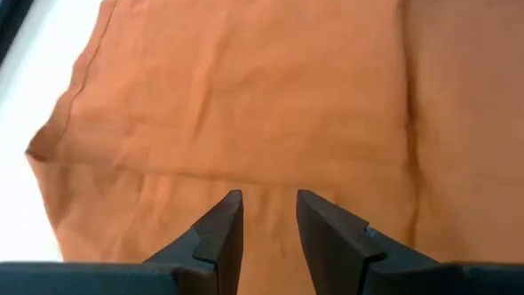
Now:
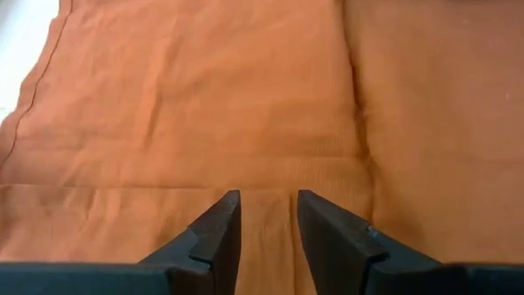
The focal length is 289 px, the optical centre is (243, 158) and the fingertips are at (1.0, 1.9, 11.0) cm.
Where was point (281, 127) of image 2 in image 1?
[331, 130]
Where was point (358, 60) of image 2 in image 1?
[415, 72]
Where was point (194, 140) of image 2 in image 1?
[243, 136]
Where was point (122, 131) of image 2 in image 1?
[171, 119]
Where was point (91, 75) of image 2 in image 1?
[141, 60]
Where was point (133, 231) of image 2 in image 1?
[182, 217]
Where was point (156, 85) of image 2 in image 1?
[206, 77]
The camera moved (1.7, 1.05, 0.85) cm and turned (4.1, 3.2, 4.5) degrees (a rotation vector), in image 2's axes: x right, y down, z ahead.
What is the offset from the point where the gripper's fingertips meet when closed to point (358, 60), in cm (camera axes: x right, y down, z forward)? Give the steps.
Match in image 1: (415, 72)
Lens distortion: small
Corrected for the turn = (415, 72) rotated by (-4.1, -3.2, -4.5) degrees = (385, 84)
Disparity in x = 385 - 358 = 27 px
Pixels from centre = 385 - 243 = 142 px
Depth = (focal length · move right - pixels from centre · move ahead) / disparity = (289 · 1.7 - 142 · 0.85) / 27 = (491.3 - 120.7) / 27 = 370.6 / 27 = 13.7 cm
Right of the camera = (x - centre x) · depth / focal length = (358 - 243) · 13.7 / 289 = 5.5 cm
Down from the camera = (y - centre y) · depth / focal length = (60 - 158) · 13.7 / 289 = -4.6 cm
From the fingertips = (right, down, depth) - fingertips = (5.5, -4.6, 13.7) - (1.0, 1.9, 11.0) = (4.5, -6.5, 2.7) cm
If I closed now, would that point be between the fingertips? no
